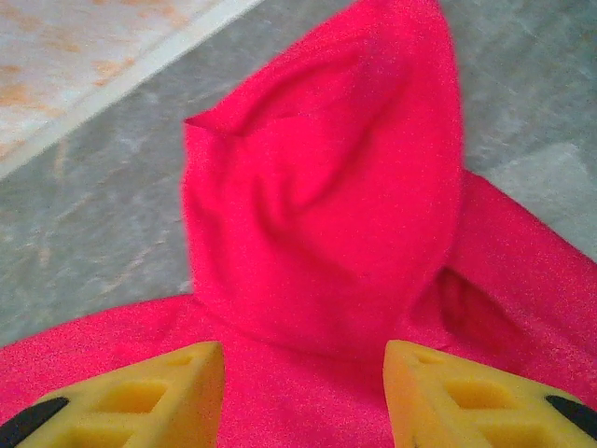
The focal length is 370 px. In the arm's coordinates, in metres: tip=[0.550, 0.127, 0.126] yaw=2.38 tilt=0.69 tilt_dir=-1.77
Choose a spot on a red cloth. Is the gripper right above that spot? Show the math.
Red cloth: at (342, 233)
Where the gripper would land: (379, 313)
Error right in the image: about -0.017 m
Error up in the image: about 0.039 m
Image right, in the arm's axes = (cos(yaw), sin(yaw)) = (cos(2.38), sin(2.38)) = (-0.724, 0.690)
Image up, in the arm's axes = (-sin(yaw), cos(yaw)) = (-0.690, -0.724)
Move = error right * image right + error up * image up = -0.017 * (-0.724, 0.690) + 0.039 * (-0.690, -0.724) = (-0.015, -0.040) m
New position = tip + move = (0.550, 0.127) + (-0.015, -0.040) = (0.535, 0.087) m
Distance to move = sqrt((-0.015)^2 + (-0.040)^2) = 0.043 m
Lined up (within 0.02 m)? 0.043 >= 0.02, so no
